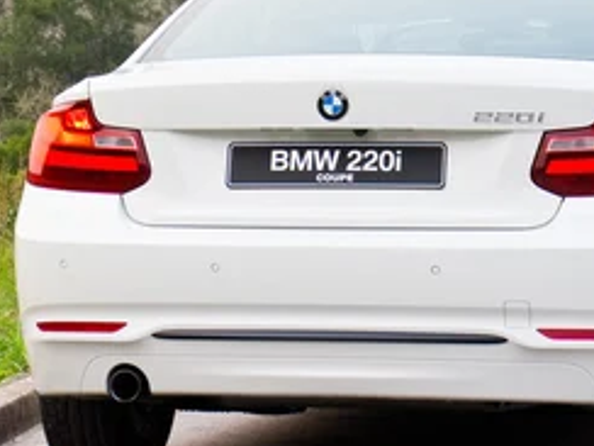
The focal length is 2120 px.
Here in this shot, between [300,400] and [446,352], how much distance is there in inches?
19.3

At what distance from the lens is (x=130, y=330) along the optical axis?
6.15m

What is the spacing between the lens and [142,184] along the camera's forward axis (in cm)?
619

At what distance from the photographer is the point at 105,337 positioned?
6176 mm

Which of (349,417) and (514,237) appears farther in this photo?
(349,417)

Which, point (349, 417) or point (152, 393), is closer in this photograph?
point (152, 393)

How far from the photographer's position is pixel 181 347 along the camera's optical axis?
20.1 feet

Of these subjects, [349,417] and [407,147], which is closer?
[407,147]

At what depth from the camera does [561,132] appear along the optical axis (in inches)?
234

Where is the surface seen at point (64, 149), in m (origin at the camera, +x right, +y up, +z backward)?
(-0.68, 0.22, -6.34)

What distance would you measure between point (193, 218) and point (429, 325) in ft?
2.49

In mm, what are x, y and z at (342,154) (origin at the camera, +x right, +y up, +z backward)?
(127, 193, -6041)

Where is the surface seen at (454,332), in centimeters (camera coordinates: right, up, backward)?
(43, -30, -588)

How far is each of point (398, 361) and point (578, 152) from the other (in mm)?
774

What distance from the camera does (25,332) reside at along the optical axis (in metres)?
6.43

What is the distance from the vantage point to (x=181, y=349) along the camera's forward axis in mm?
6125

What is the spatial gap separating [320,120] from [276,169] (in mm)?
189

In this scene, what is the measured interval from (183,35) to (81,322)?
3.88 ft

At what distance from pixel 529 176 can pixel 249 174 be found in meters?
0.81

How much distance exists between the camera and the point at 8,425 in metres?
8.02

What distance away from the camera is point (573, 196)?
5.91m
